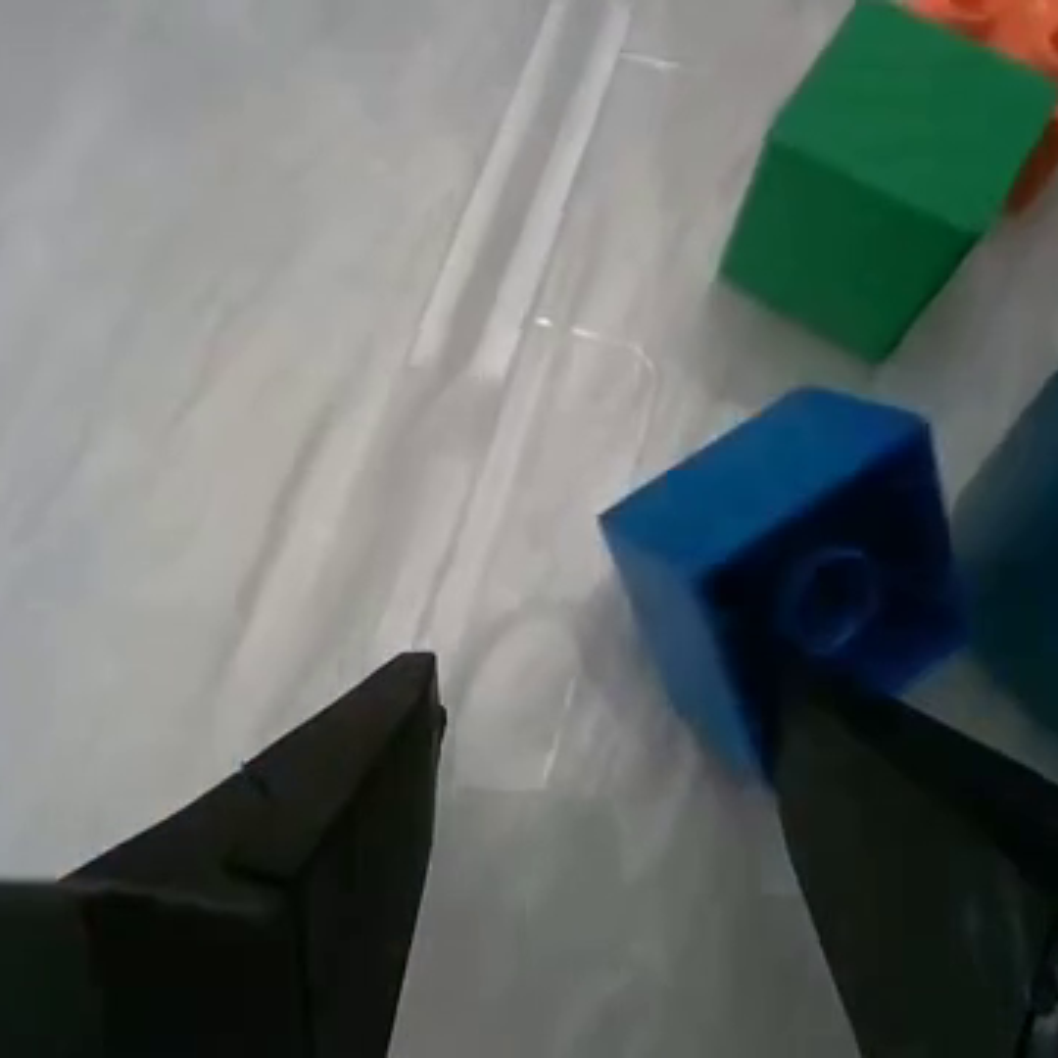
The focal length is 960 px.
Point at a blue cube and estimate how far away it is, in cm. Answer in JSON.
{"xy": [783, 542], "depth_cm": 9.9}
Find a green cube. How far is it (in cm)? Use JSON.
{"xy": [912, 119], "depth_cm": 12.2}
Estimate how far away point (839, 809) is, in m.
0.085
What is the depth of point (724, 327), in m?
0.151
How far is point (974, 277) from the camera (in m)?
0.151
